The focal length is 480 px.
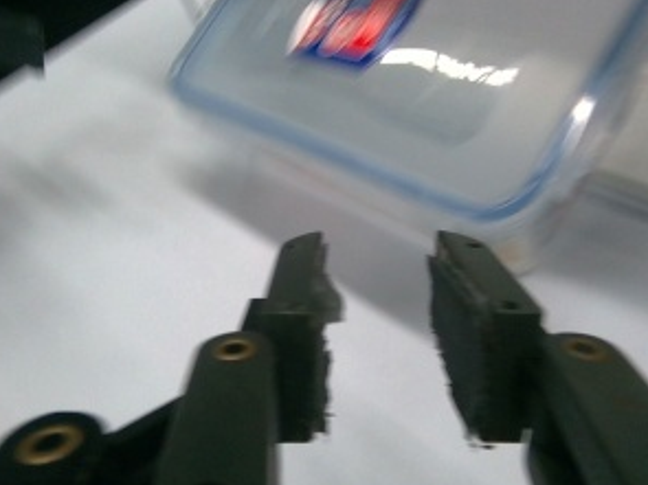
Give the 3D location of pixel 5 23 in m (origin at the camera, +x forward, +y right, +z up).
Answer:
(0.233, -0.152, 0.105)

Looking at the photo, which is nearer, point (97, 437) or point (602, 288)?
point (97, 437)

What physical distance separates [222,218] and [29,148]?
0.587 feet

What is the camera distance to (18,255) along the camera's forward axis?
0.272m

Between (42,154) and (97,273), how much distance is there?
0.129 m

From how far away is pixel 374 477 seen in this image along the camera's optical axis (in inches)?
6.44

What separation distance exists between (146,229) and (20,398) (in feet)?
0.320

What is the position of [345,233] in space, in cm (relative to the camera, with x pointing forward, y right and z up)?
(22.9, 1.1, 0.4)

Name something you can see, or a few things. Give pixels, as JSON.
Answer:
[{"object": "container", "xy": [447, 91]}]

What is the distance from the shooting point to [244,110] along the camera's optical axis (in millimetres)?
205

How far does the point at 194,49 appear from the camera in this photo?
9.07 inches

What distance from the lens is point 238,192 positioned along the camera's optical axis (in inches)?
10.33

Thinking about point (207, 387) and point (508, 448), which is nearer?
point (207, 387)

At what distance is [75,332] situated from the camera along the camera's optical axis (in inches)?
9.08

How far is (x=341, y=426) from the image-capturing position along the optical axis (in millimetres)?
176

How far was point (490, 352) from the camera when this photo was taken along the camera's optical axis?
0.230 feet

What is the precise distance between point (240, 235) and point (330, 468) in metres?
0.121

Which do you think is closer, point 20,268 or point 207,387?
point 207,387
